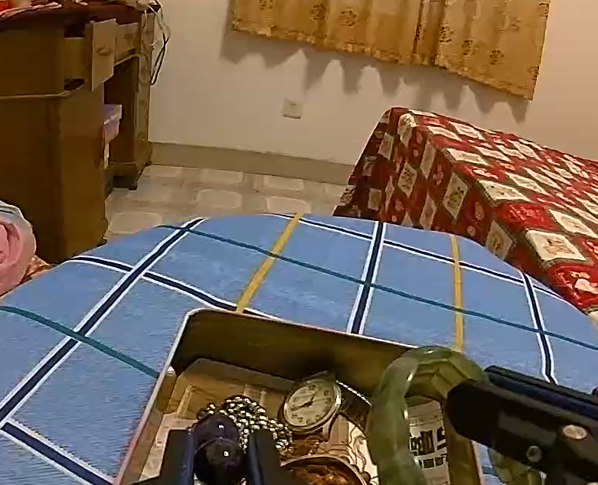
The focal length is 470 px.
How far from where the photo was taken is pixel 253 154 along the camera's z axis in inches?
89.57

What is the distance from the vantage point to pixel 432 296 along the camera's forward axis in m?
0.376

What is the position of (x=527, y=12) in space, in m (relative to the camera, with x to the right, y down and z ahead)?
(1.151, -1.155, 1.920)

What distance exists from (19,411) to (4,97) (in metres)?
1.005

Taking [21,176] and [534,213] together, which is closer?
[534,213]

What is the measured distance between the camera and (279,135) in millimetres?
2250

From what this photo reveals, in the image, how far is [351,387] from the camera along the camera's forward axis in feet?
0.849

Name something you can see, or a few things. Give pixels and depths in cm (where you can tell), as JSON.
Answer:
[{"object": "open box", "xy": [264, 335], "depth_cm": 24.8}, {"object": "bangle", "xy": [394, 453]}, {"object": "blue plaid cloth", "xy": [57, 393], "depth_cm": 21.2}]

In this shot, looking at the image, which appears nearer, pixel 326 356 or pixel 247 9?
pixel 326 356

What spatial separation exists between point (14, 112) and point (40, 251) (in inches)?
15.57

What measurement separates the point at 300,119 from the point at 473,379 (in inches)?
85.78

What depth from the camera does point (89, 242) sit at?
1323 mm

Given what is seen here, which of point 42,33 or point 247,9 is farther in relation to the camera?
point 247,9

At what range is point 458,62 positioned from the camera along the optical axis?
2015 mm

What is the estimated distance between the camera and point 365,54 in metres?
2.006

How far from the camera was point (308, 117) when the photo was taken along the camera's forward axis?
2.221 metres

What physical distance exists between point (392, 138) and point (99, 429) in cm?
124.8

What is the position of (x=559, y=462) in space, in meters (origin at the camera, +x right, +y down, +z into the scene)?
(0.070, 0.052, 0.099)
